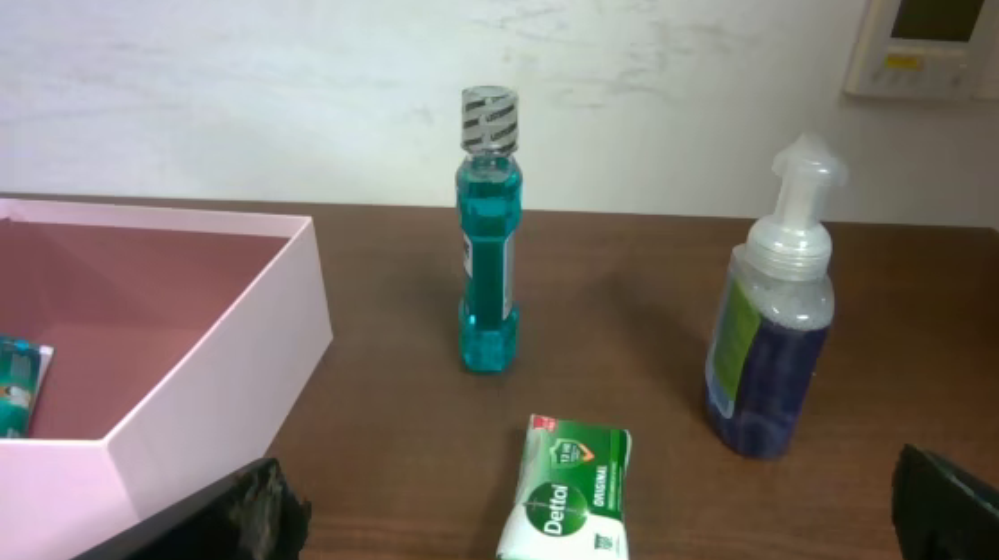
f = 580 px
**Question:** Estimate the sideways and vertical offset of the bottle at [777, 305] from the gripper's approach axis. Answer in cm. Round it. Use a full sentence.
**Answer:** Aligning the claw with the bottle at [777, 305] in the gripper frame takes 11 cm right and 6 cm down.

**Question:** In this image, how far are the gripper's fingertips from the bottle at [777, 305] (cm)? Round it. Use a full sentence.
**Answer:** Measured from the fingertips, the bottle at [777, 305] is 23 cm away.

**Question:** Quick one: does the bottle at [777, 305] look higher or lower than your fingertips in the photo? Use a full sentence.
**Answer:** The bottle at [777, 305] is higher in the photo.

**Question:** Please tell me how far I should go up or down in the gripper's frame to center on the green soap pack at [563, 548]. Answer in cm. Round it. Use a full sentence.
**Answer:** The gripper's vertical error to the green soap pack at [563, 548], expressed in its own frame, is 13 cm down.

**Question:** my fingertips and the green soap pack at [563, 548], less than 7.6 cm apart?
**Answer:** No.

